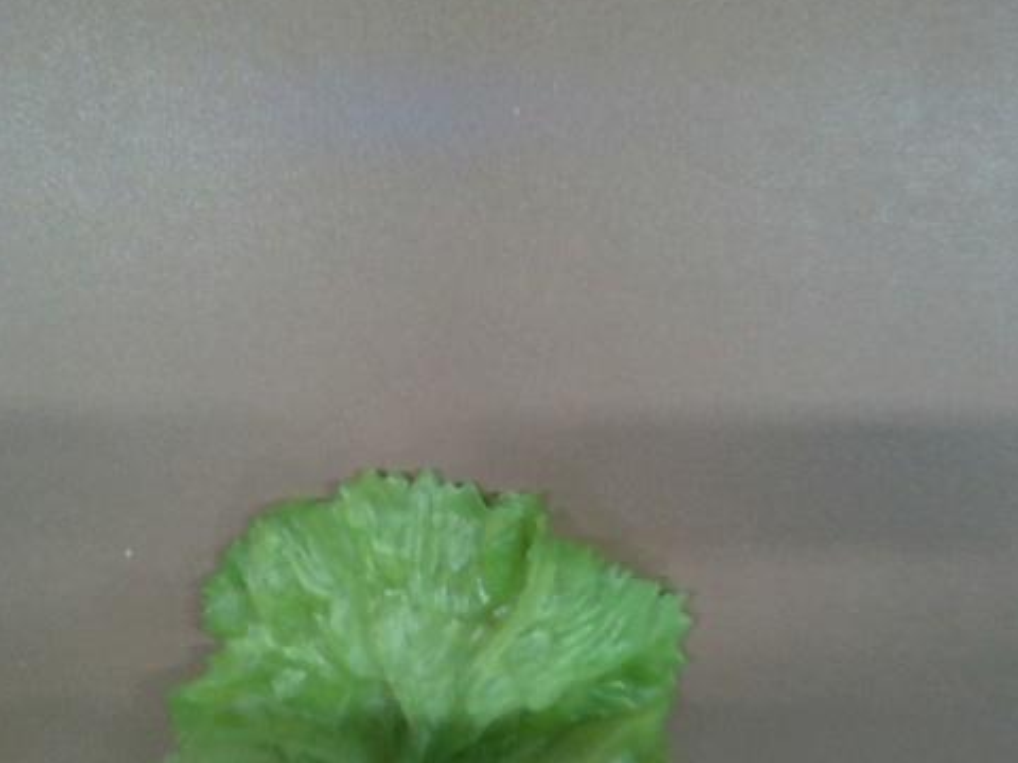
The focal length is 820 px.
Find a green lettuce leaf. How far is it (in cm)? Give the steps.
Location: (423, 721)
Endpoints: (177, 737), (664, 737)
Size in the image = 664 - 177 = 487 px
Physical size ~ 10.9 cm
Distance = focal length * physical size / size in the image = 820 * 10.9 / 487 = 18.4 cm
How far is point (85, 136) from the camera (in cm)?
16.8
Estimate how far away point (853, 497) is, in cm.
18.8
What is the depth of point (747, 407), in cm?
18.3
